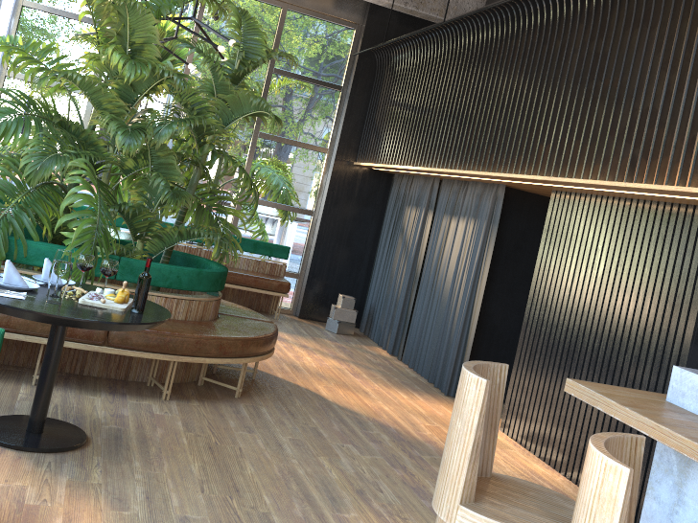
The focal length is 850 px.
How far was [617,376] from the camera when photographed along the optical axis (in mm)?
5694

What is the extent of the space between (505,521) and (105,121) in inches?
171

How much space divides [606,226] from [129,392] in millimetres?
3524

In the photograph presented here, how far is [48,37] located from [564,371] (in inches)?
273

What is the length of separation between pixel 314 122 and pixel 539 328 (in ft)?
16.3

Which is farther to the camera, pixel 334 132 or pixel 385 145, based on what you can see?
pixel 334 132

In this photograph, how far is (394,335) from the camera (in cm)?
949

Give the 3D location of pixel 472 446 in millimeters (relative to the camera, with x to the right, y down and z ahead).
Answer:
(395, 587, 2748)

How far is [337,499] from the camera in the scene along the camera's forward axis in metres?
4.70

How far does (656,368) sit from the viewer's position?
5.33m

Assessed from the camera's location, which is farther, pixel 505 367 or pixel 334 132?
pixel 334 132

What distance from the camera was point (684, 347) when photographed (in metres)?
5.12

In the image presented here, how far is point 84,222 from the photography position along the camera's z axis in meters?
5.60

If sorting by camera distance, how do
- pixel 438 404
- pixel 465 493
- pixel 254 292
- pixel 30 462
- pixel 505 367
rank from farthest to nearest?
1. pixel 254 292
2. pixel 438 404
3. pixel 30 462
4. pixel 505 367
5. pixel 465 493

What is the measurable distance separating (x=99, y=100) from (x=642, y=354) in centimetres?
426

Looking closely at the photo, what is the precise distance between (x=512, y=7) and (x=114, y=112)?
3311 millimetres

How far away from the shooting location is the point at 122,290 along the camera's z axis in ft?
15.4

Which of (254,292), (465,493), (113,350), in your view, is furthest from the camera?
(254,292)

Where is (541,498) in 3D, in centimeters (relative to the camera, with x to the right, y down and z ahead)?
(67, 82, 300)

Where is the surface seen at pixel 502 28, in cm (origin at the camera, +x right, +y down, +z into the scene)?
(134, -203, 722)

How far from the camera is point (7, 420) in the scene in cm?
478

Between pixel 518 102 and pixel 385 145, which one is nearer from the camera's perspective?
pixel 518 102

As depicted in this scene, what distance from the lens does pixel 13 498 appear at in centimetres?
389
